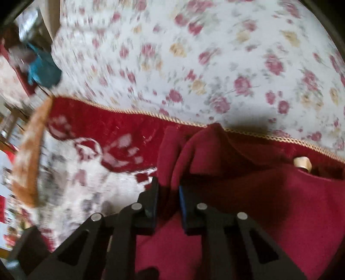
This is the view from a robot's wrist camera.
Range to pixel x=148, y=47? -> 0.175 metres
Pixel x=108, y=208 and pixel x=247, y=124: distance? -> 0.257 metres
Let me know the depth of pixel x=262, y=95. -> 0.133 metres
